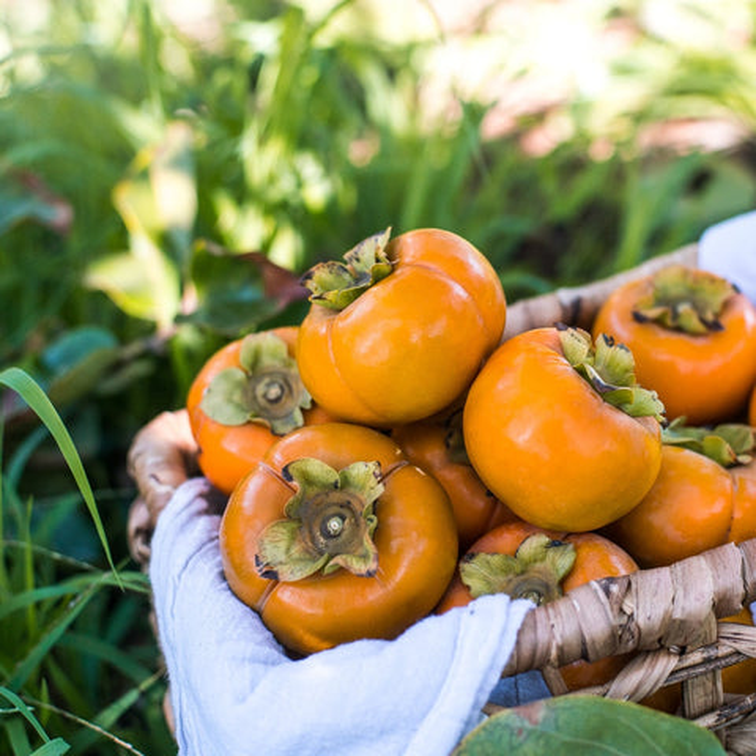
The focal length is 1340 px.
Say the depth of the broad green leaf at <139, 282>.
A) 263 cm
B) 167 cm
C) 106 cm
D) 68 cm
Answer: D)
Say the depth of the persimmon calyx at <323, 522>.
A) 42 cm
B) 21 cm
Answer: A)
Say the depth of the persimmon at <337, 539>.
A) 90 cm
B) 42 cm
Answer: B)
